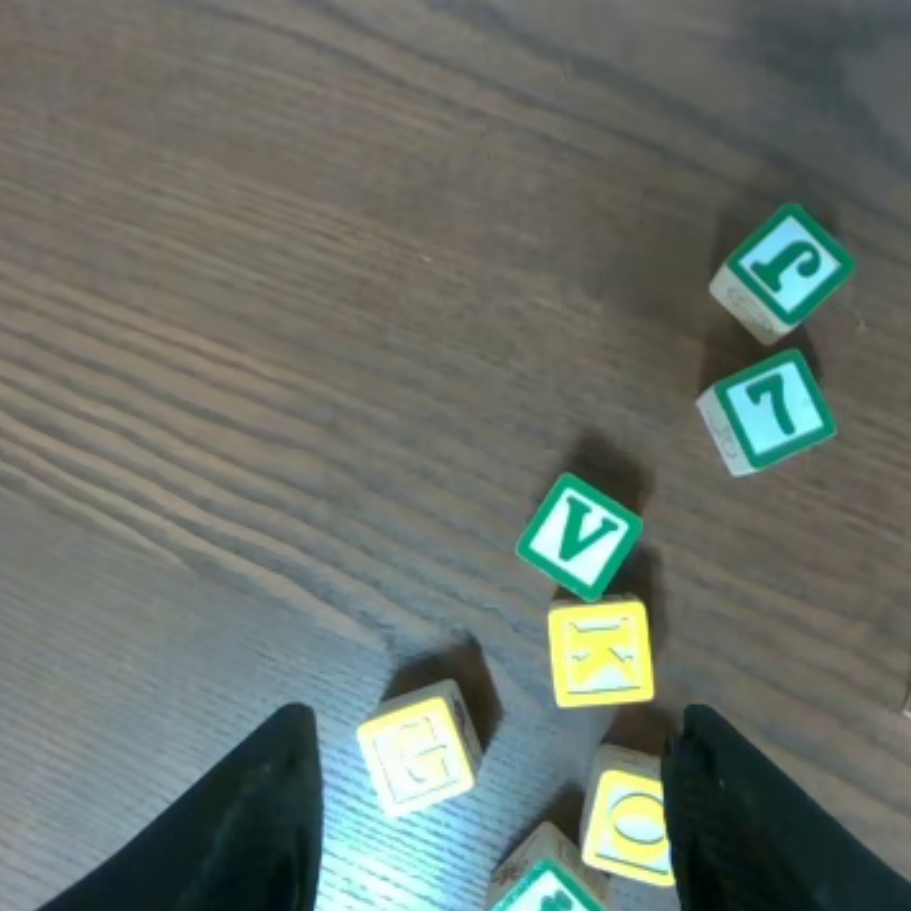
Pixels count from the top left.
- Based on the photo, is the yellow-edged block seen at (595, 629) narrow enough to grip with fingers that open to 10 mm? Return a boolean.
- False
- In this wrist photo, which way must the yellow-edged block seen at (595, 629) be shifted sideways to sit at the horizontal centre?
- Left.
